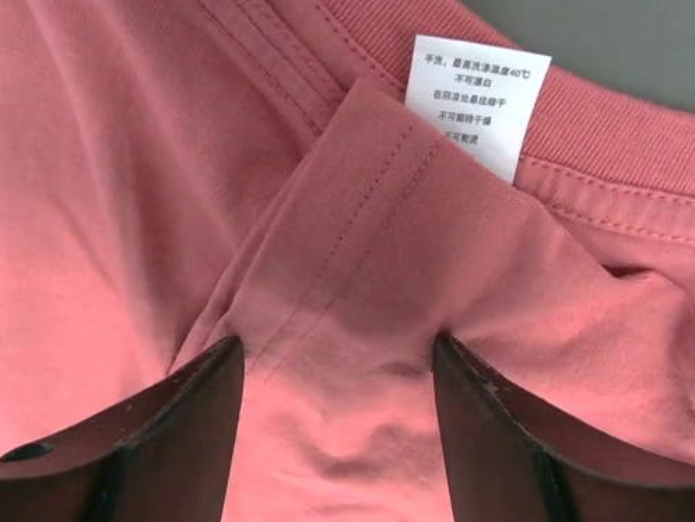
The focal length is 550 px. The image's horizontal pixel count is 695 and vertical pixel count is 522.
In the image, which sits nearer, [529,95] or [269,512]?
[529,95]

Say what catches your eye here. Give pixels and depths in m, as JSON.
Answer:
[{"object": "folded sleeve hem", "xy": [365, 255], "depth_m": 0.134}]

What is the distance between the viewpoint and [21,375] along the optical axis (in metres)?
0.18

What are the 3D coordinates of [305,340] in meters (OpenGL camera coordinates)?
(-0.011, -0.021, -0.147)

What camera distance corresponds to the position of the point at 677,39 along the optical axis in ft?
0.35

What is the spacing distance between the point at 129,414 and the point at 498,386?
0.220 ft

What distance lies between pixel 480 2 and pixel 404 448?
122mm

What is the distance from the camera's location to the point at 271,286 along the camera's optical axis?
0.14m

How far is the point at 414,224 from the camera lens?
0.13m

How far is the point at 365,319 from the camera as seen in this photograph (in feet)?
0.47

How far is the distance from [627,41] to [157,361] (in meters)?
0.15

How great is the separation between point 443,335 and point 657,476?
0.08 metres

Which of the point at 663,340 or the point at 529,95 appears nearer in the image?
the point at 529,95

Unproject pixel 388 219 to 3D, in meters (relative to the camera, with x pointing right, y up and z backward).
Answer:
(0.009, 0.010, -0.129)

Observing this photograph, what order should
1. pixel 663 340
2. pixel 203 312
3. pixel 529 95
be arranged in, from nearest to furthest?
pixel 529 95 < pixel 663 340 < pixel 203 312

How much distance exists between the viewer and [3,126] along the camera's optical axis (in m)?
0.14

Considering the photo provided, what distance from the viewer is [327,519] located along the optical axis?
190mm

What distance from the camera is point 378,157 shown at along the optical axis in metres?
0.12
